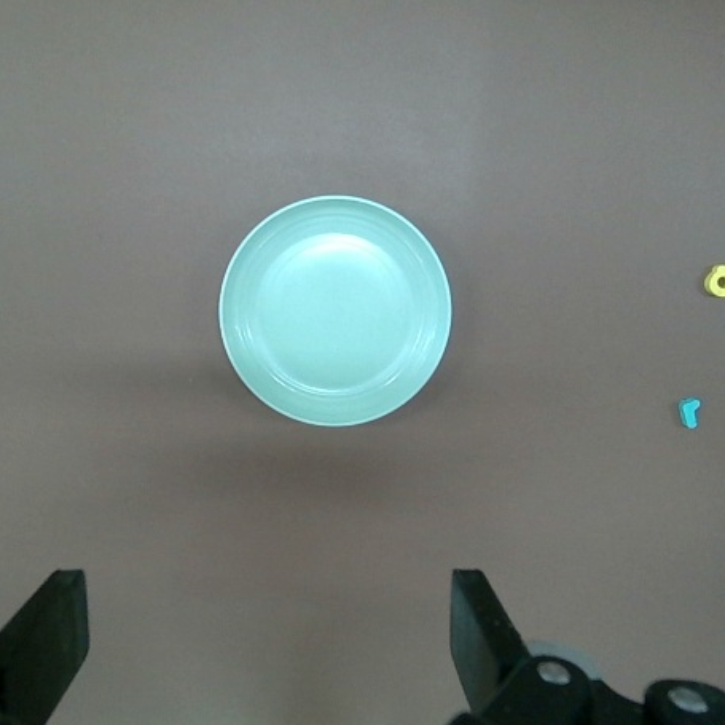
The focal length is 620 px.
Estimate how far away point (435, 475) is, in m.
0.575
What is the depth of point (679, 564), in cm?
59.0
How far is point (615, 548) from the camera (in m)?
0.587
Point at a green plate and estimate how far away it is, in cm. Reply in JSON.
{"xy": [333, 295], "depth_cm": 54.3}
